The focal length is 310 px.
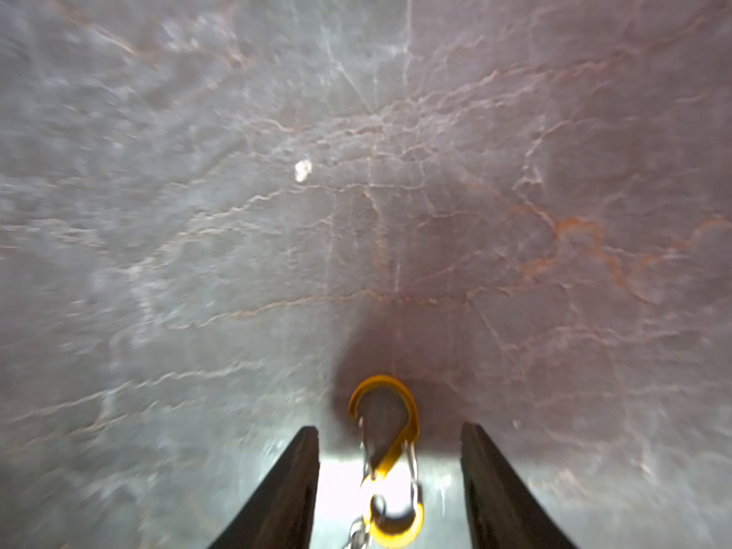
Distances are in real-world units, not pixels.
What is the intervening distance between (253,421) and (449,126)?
0.120 metres

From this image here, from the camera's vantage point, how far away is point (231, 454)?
0.117 metres

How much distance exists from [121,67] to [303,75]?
6.6cm

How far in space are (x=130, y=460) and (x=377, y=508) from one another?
0.301ft

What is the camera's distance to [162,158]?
0.115m

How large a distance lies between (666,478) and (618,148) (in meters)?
0.109

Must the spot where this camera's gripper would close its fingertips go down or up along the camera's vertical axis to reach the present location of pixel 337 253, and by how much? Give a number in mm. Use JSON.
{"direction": "up", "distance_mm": 56}

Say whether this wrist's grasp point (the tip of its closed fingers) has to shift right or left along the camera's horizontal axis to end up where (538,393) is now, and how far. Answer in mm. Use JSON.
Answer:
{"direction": "right", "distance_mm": 54}

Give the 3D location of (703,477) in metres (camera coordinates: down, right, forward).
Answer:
(0.066, 0.118, 0.101)

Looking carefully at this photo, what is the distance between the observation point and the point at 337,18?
0.350ft

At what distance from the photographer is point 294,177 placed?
4.35 inches

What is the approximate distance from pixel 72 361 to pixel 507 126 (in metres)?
0.175

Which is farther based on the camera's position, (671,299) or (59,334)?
(59,334)

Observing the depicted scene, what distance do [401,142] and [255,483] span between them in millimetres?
125

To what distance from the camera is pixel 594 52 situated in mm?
99

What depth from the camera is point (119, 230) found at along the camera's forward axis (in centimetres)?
11.7

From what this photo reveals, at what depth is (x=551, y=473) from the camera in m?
0.106

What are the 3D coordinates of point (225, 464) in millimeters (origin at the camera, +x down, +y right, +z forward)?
(64, -51, 117)

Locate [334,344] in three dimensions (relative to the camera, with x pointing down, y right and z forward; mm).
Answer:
(23, -11, 111)

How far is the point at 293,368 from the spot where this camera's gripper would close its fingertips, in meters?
0.041

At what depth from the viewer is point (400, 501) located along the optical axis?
0.111 meters

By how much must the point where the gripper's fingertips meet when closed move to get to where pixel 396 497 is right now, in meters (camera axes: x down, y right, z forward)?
(0.025, 0.004, 0.015)

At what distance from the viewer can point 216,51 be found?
111mm
